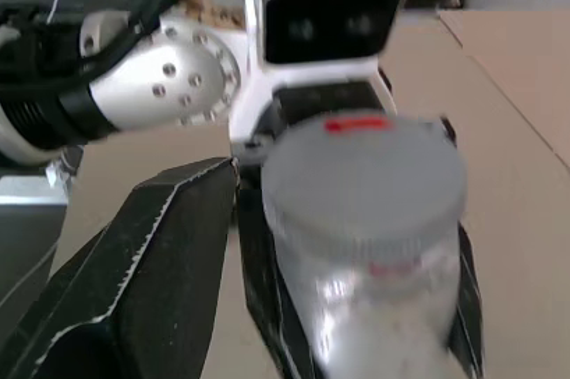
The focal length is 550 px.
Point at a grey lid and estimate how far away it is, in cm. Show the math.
Pixel: (363, 186)
Edges: (262, 188), (466, 188)
Apparent size = 466 − 262 = 204 px
Physical size ≈ 4.5 cm
Depth = focal length × physical size ÷ apparent size = 550 × 4.5 ÷ 204 = 12.1 cm
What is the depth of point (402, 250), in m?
0.112
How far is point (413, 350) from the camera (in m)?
0.121
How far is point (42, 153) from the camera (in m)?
0.270
